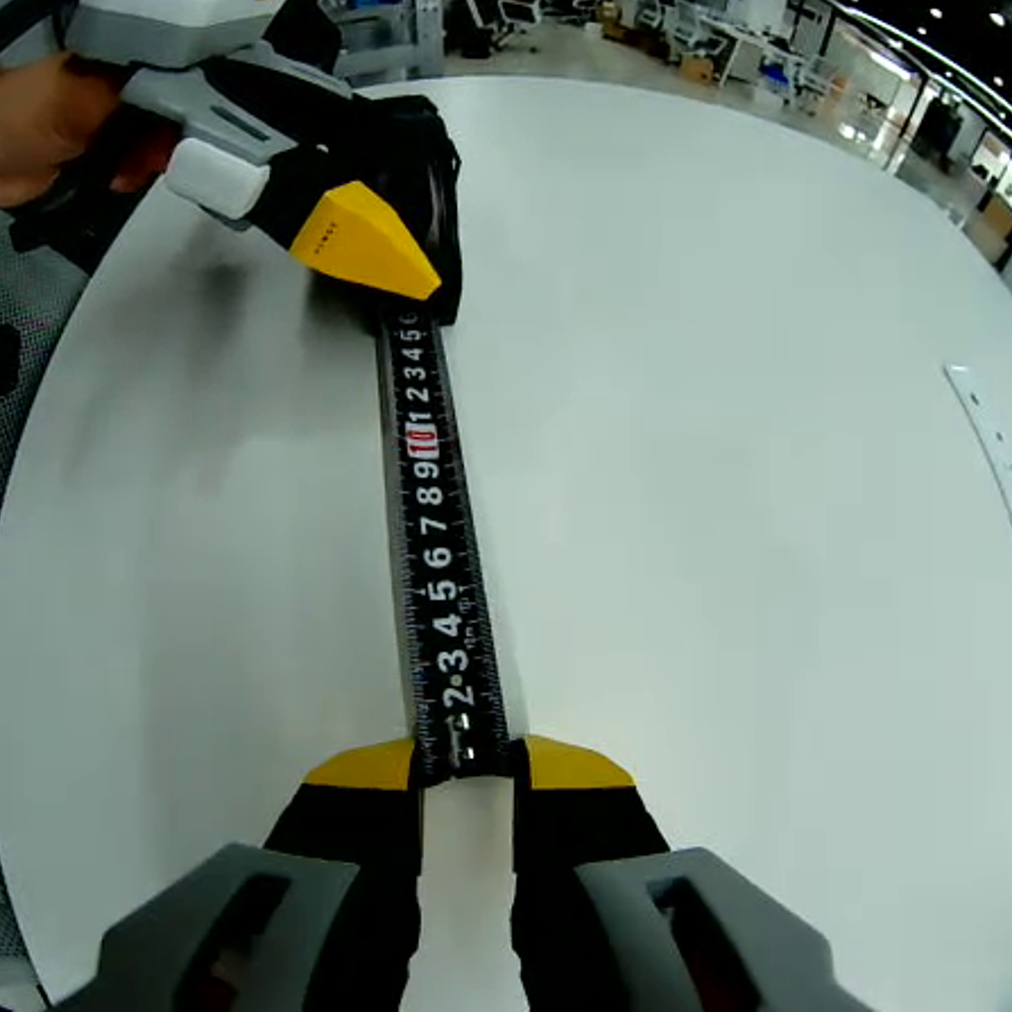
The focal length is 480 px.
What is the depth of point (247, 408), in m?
0.173
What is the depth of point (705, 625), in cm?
13.7
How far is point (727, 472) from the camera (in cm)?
15.8
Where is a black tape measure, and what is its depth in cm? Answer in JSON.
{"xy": [460, 734], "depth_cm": 10.7}
